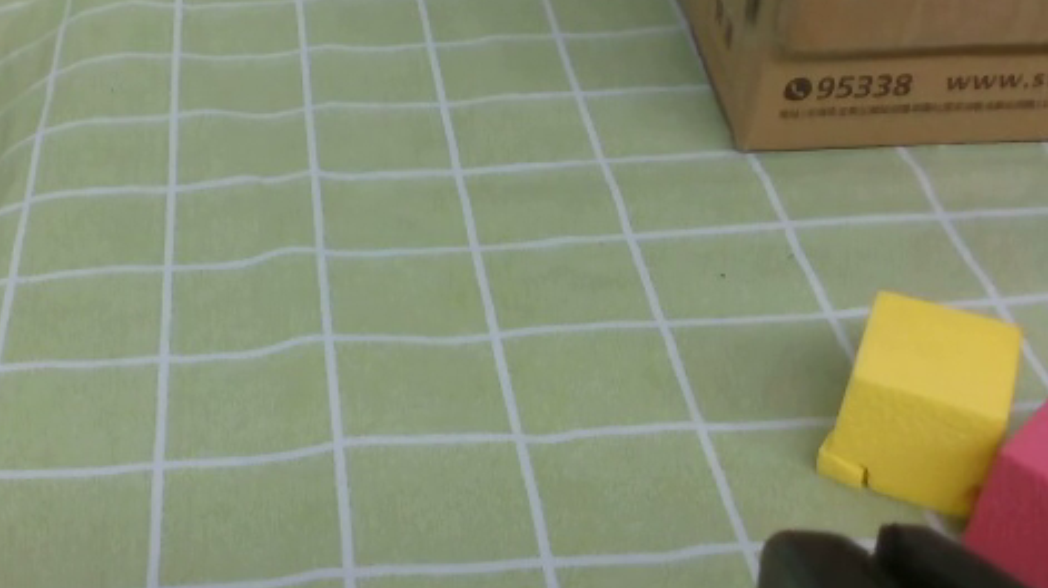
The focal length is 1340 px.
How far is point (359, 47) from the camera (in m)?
0.524
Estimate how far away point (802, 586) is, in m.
0.100
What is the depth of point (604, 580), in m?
0.329
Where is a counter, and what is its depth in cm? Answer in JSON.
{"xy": [294, 404], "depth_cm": 37.9}
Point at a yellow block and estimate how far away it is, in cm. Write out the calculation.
Pixel: (928, 404)
Edge pixels: (893, 498), (956, 310)
Span in the image = √((956 - 893)² + (498 - 310)²) = 198 px
Real span ≈ 5.0 cm
Distance = focal length × real span / span in the image = 1340 × 5.0 / 198 = 33.8 cm
